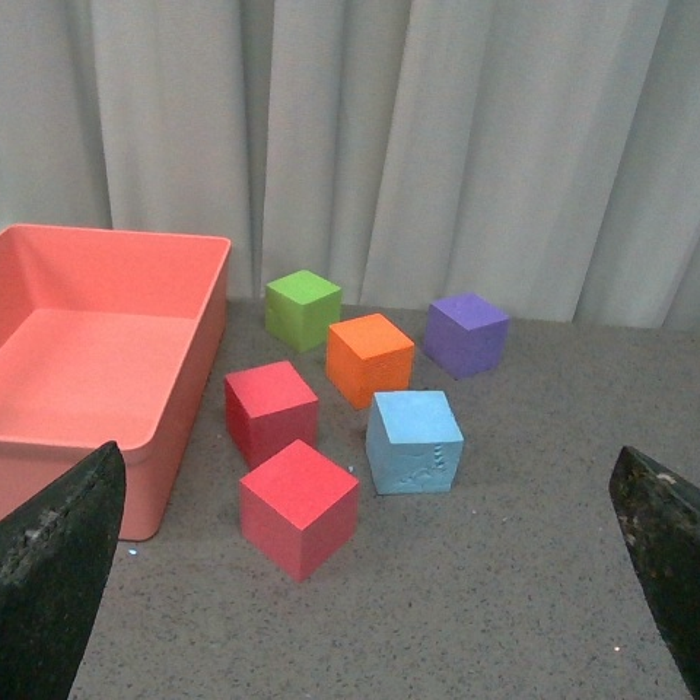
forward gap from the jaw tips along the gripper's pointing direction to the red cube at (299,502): 200 millimeters
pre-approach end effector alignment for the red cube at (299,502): 17 millimeters left / 201 millimeters down
